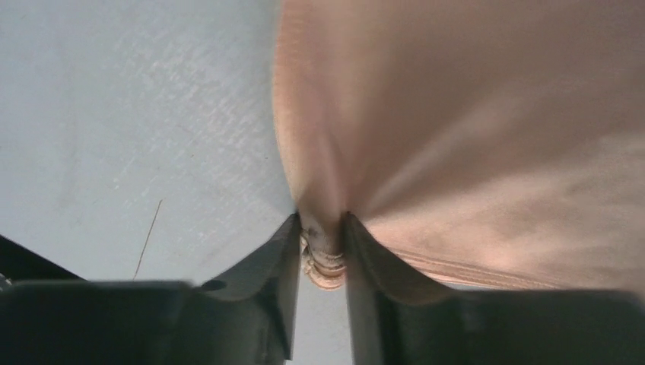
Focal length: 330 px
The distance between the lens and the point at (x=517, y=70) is 0.12 m.
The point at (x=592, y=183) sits 0.14 m from the camera.
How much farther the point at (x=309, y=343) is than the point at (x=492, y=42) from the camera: 0.09 m.
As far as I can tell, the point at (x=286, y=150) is 0.13 m from the camera.
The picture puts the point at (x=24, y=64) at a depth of 0.11 m.
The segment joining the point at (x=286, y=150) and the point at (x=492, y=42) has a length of 0.08 m.
